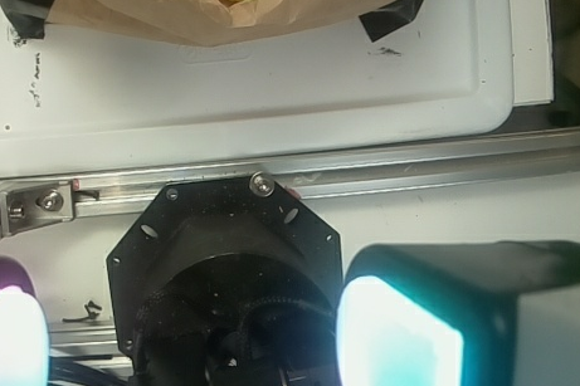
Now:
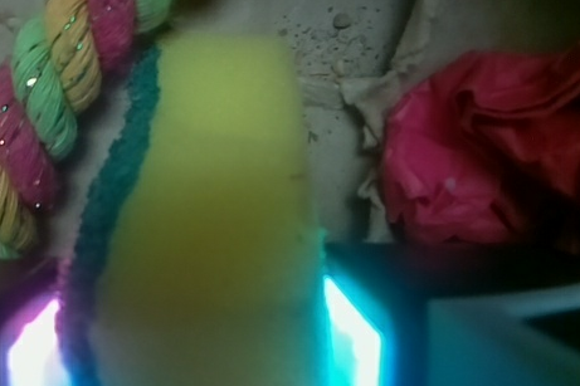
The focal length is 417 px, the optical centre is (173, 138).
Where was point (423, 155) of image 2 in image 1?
out of view
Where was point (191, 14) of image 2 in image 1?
out of view
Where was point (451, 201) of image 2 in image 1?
out of view
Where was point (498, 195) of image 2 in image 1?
out of view
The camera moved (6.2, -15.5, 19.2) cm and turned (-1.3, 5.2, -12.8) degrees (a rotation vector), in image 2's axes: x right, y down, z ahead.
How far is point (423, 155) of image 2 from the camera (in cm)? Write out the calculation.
Match in image 1: out of view, so can't triangulate
Estimated depth ≈ 6.6 cm
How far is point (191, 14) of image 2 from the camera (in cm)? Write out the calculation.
Match in image 1: out of view, so can't triangulate
Estimated depth ≈ 8.0 cm
